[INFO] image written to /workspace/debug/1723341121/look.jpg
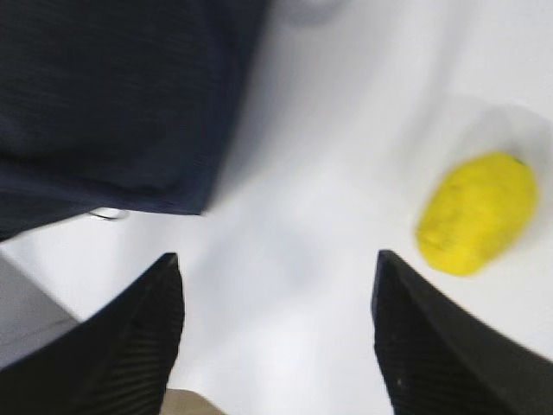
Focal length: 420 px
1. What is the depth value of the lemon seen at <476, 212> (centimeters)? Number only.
21.2
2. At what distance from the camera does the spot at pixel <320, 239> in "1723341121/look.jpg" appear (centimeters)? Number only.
32.5
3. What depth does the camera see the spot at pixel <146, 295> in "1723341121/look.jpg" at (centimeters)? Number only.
9.3
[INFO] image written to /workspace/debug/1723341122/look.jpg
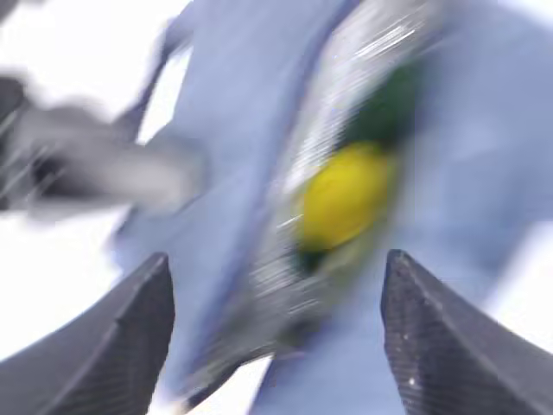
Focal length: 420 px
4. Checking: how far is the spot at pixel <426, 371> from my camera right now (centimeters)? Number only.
9.2
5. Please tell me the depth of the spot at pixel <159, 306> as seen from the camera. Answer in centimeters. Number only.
10.6
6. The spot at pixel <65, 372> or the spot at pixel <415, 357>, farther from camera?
spot at pixel <415, 357>
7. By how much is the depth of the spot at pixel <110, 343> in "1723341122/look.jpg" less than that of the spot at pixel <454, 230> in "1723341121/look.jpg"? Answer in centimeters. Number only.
14.0
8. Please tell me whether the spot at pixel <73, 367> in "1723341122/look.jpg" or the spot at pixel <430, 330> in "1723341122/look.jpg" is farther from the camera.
spot at pixel <430, 330> in "1723341122/look.jpg"
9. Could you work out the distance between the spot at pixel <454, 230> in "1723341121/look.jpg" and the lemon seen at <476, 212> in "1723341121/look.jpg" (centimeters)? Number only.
1.4
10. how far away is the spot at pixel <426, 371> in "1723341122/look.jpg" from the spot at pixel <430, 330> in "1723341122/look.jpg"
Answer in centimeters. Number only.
1.0
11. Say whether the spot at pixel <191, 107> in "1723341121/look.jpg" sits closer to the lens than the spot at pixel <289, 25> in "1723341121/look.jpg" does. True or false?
True.
